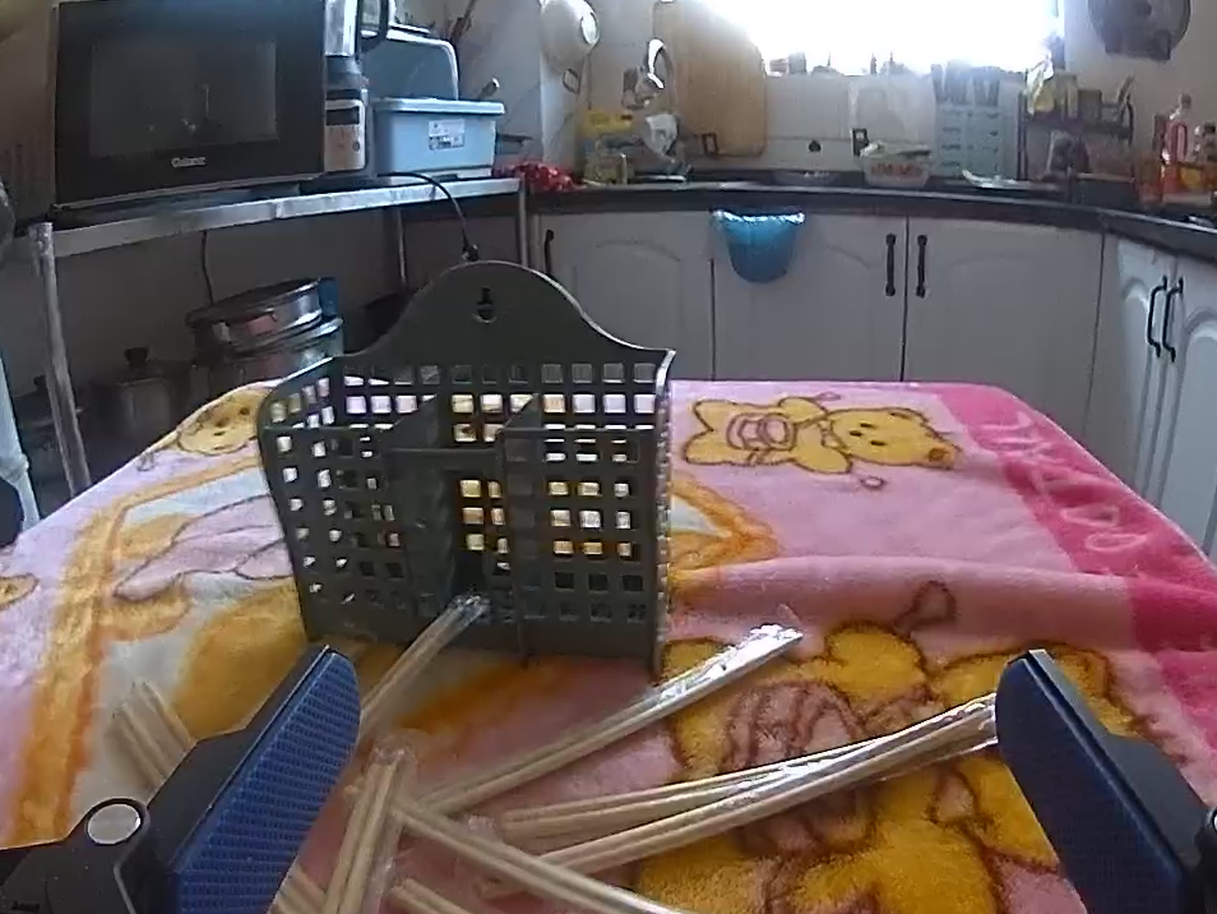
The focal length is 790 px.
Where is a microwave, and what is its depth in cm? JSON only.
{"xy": [101, 105], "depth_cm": 67.7}
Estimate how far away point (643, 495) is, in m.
0.298
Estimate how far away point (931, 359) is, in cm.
156.4
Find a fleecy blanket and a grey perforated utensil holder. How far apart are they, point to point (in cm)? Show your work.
Fleecy blanket: at (930, 531), depth ≈ 44.1 cm
Grey perforated utensil holder: at (519, 485), depth ≈ 30.3 cm
Difference in the image plane ≈ 21.2 cm
Depth difference = 44.1 - 30.3 = 13.8 cm
Straight-line distance = √(difference in the image plane² + depth difference²) = √(21.2² + 13.8²) = 25.3 cm
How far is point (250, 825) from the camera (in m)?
0.073
